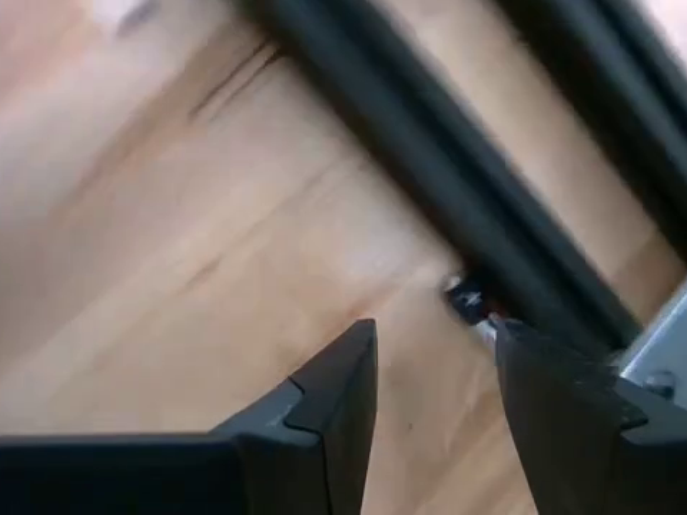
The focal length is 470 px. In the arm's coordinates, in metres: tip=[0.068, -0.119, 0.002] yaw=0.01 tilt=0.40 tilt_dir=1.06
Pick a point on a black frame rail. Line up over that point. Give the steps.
Black frame rail: pixel (617, 76)
Going straight down, the gripper lands at: (425, 326)
Offset right in the picture: about 0.045 m
Offset up in the picture: about 0.065 m
Picture right, in the arm's axes = (cos(yaw), sin(yaw)) = (cos(0.01), sin(0.01)) = (1.000, 0.010)
Picture up, in the arm's axes = (-sin(yaw), cos(yaw)) = (-0.010, 1.000)
Move = offset right * picture right + offset up * picture up = 0.045 * (1.000, 0.010) + 0.065 * (-0.010, 1.000) = (0.044, 0.065) m
Target = tip + move = (0.068, -0.119) + (0.044, 0.065) = (0.112, -0.054) m
Length of the move = sqrt(0.044^2 + 0.065^2) = 0.078 m
Lined up already (within 0.02 m)? 0.078 >= 0.02, so no
